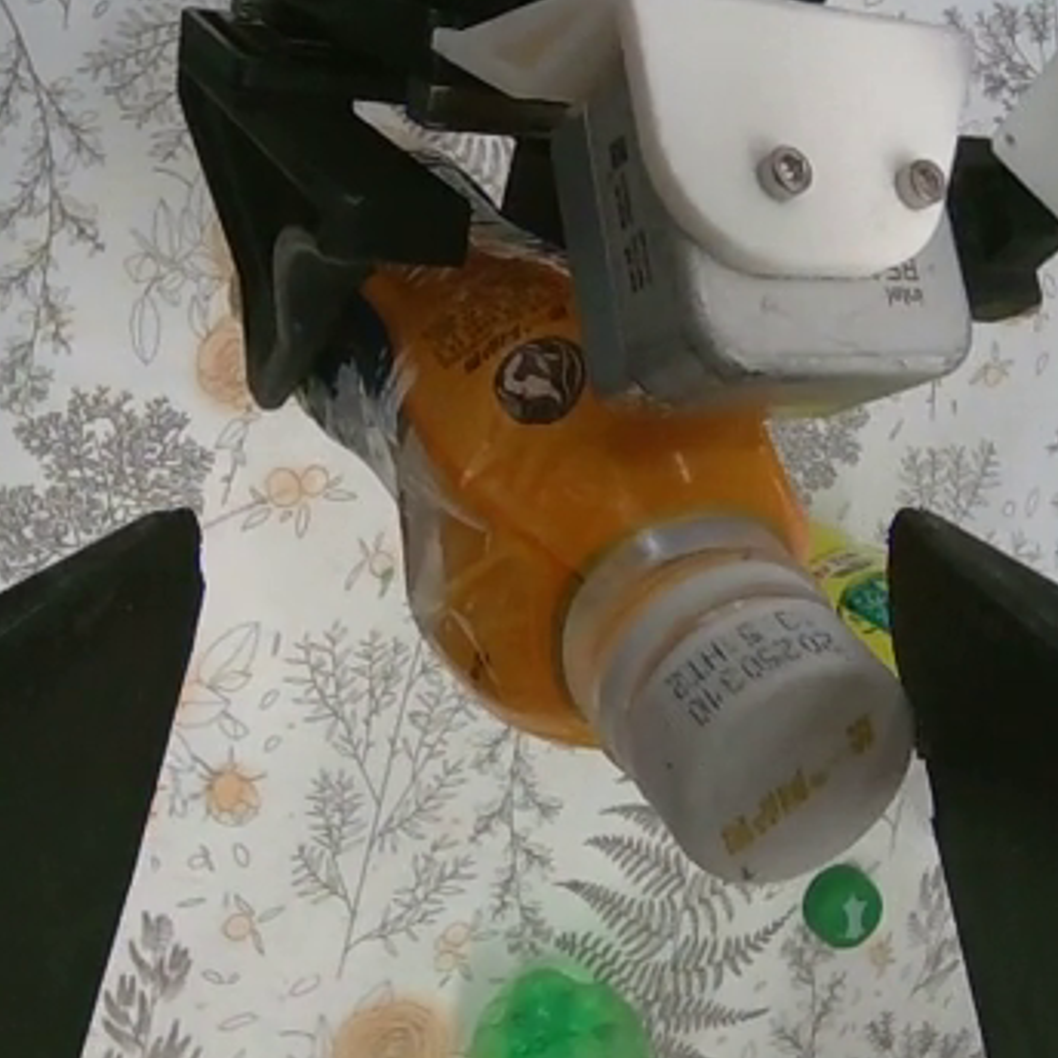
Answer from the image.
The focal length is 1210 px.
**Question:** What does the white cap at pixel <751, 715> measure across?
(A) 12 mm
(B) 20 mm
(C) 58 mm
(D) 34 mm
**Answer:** (D) 34 mm

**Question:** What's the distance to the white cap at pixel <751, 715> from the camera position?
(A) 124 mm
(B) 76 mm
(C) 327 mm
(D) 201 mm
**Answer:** (A) 124 mm

